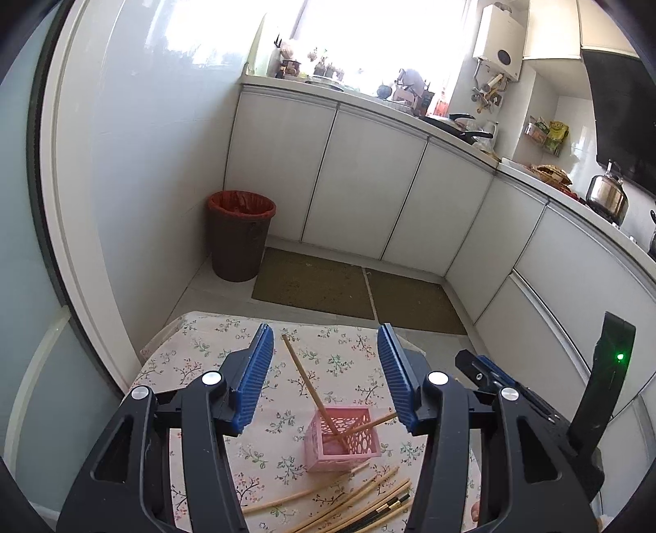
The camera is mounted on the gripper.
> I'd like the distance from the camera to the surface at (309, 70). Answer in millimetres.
The camera is 1182 millimetres from the surface at (309, 70).
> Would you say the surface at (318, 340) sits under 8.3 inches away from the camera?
No.
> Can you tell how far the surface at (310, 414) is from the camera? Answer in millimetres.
Its depth is about 363 millimetres.
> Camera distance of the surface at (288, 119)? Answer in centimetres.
Close to 86.9 centimetres.
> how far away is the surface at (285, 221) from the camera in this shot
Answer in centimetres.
Roughly 112.8 centimetres from the viewpoint.
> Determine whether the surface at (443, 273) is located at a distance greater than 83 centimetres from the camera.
Yes.
